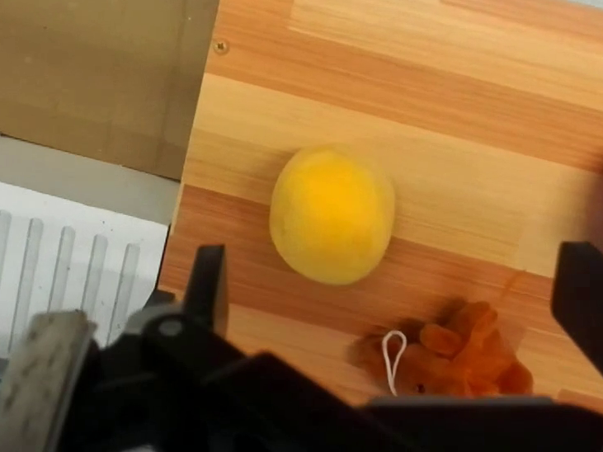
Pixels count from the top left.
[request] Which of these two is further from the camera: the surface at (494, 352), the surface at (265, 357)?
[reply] the surface at (494, 352)
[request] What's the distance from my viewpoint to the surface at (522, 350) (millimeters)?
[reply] approximately 352 mm
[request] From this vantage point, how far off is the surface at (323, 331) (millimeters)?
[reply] approximately 352 mm
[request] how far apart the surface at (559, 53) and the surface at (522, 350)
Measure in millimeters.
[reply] approximately 165 mm
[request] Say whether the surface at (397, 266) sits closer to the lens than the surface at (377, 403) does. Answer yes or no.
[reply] no
